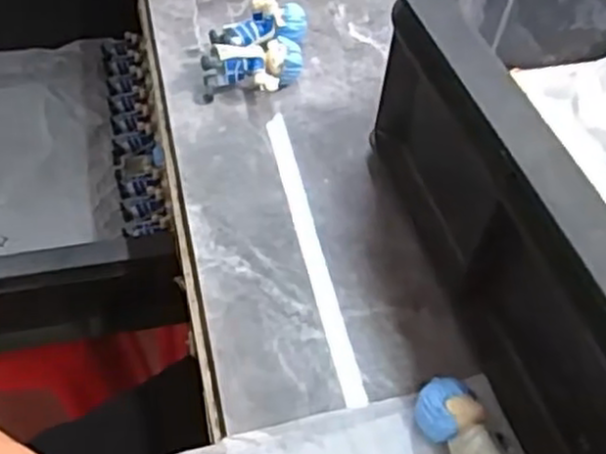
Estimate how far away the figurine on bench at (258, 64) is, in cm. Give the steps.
Edge pixels: (203, 71), (303, 61)
True size ≈ 5.9 cm
Size in the image = √((303 − 203)² + (71 − 61)²) = 100 px
Focal length ≈ 740 px
Depth = focal length × true size / size in the image = 740 × 5.9 / 100 = 43.7 cm
